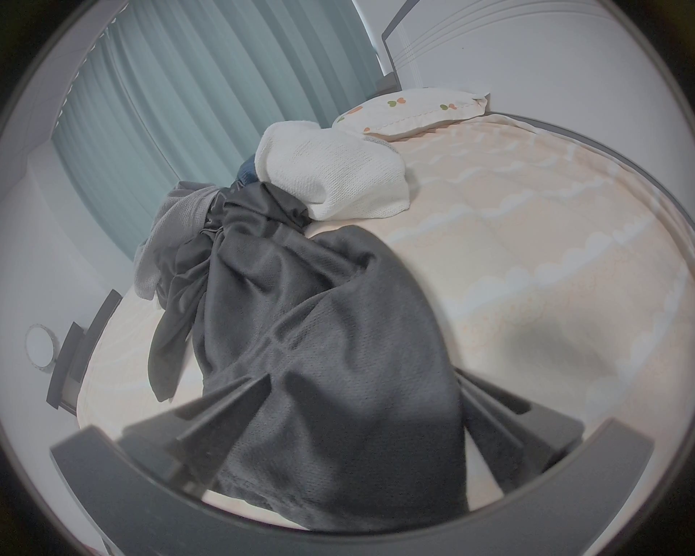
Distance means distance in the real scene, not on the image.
> What is the distance between the point at (258, 257) and the point at (240, 121), measured point to point? Answer in a sentence.
Going straight from the point at (258, 257) to the point at (240, 121) covers 1.476m.
> Give the depth of the point at (240, 121) relative to the camera. Answer in a sentence.
From the viewpoint of this photo, the point at (240, 121) is 0.941m away.
> Determine the additional camera distance of the point at (218, 209) over the point at (510, 221). Answer in a sentence.
Measured from the camera, the point at (218, 209) sits behind the point at (510, 221) by 0.116m.
> Work out how far the point at (272, 301) is from the point at (274, 362). Answer in a sentence.
A straight line from the point at (272, 301) to the point at (274, 362) would be 0.049m long.
> The point at (258, 257) vs the point at (274, 362): is the first one nearer the camera? Write 1 for yes and 0 for no.
0
> Determine the distance from the point at (510, 221) to the point at (218, 209). Answer in a sentence.
A straight line from the point at (510, 221) to the point at (218, 209) would be 0.341m long.
